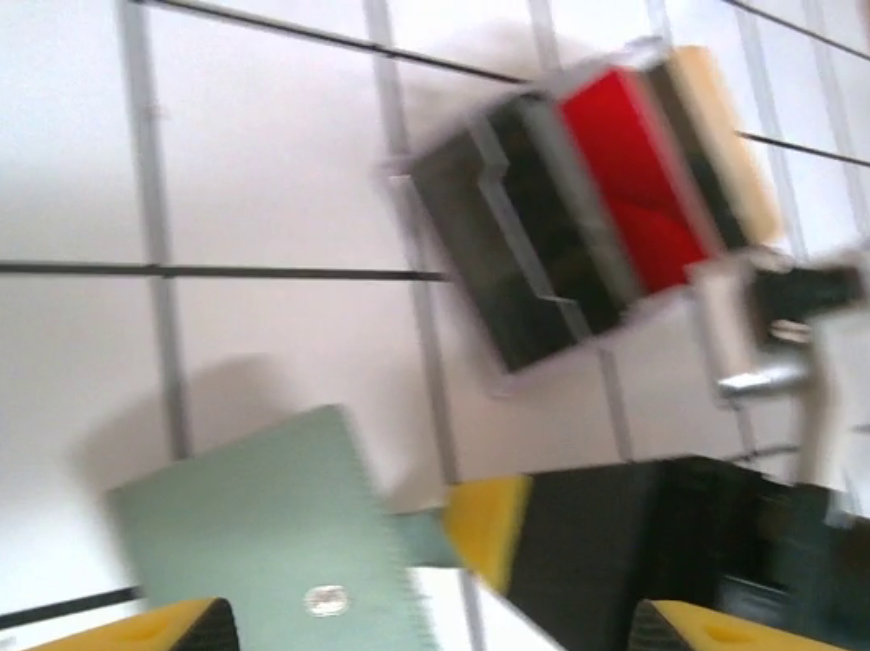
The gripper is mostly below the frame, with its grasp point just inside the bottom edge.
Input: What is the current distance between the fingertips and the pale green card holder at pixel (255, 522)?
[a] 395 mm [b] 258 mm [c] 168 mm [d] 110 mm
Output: [d]
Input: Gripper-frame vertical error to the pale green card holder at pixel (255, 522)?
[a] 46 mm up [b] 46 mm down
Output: [b]
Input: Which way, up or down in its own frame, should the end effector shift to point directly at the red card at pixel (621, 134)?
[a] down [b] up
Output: [b]
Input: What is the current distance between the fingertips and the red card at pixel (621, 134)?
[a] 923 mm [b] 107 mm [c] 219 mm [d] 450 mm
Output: [c]
